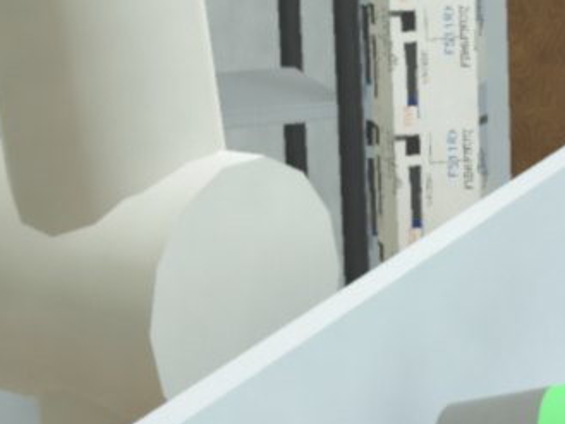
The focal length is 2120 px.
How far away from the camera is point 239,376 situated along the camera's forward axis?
657 millimetres

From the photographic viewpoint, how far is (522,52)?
4.229 feet

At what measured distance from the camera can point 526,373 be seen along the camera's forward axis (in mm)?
892

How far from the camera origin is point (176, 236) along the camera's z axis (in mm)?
731

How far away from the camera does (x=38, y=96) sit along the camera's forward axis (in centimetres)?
74.1

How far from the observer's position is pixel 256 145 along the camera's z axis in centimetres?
288.9

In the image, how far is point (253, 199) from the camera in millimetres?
760

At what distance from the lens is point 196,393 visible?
0.64 meters
